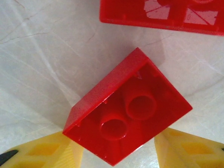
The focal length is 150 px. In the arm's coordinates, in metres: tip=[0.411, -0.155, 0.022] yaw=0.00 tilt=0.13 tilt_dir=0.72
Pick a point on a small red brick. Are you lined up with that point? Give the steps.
Small red brick: at (128, 119)
Going straight down, the gripper lands at: (119, 133)
Error right in the picture ≈ 0.002 m
Error up in the picture ≈ 0.025 m
Picture right, in the arm's axes = (cos(yaw), sin(yaw)) = (cos(0.00), sin(0.00)) = (1.000, 0.000)
Picture up, in the arm's axes = (-sin(yaw), cos(yaw)) = (0.000, 1.000)
Move = error right × picture right + error up × picture up = 0.002 × (1.000, 0.000) + 0.025 × (0.000, 1.000) = (0.002, 0.025) m
Target = tip + move = (0.411, -0.155) + (0.002, 0.025) = (0.413, -0.130) m
Distance to move = √(0.002² + 0.025²) = 0.025 m
Lined up (within 0.02 m)? 0.025 ≥ 0.02, so no
